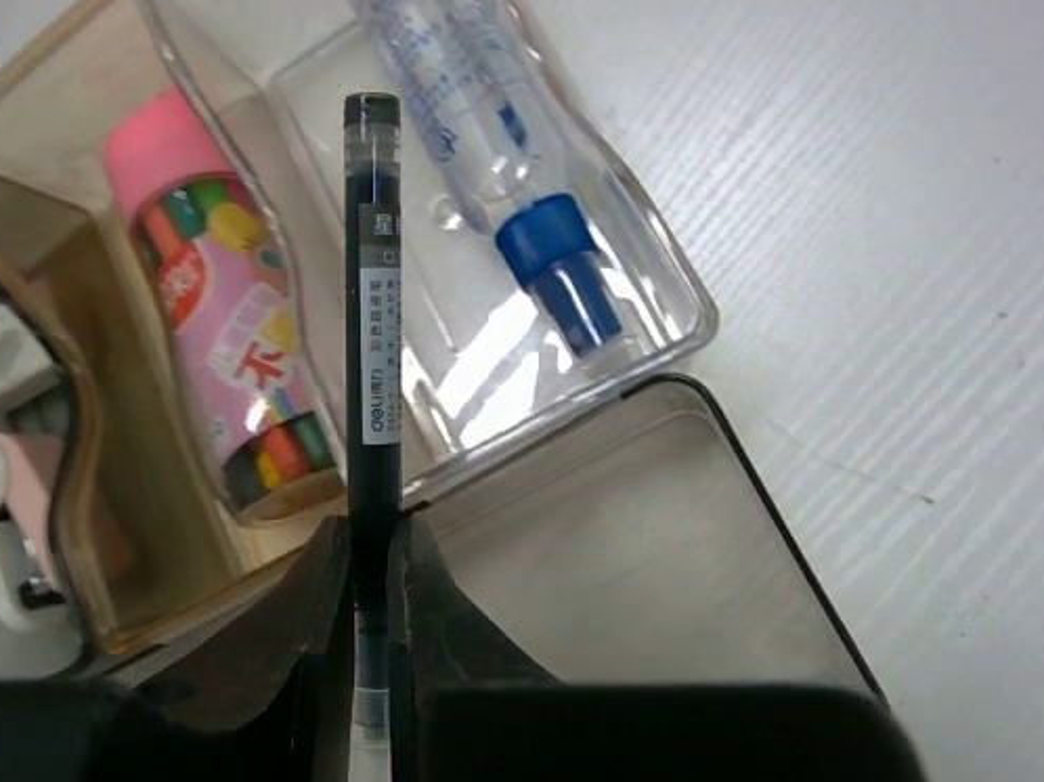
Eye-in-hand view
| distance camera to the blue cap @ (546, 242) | 20 centimetres |
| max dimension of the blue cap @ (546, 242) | 4 centimetres |
